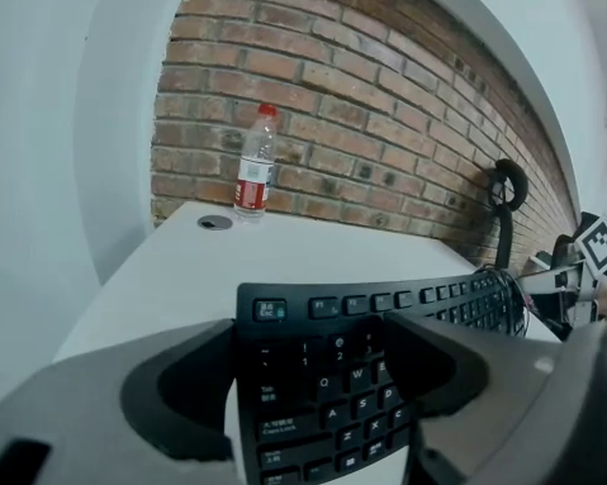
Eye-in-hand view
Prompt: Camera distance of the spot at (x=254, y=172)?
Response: 31.7 cm

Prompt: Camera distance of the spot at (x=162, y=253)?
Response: 23.1 cm

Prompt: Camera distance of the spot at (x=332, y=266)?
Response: 31.3 cm

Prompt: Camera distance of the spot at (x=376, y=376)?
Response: 10.9 cm

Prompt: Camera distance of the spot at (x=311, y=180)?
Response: 43.1 cm

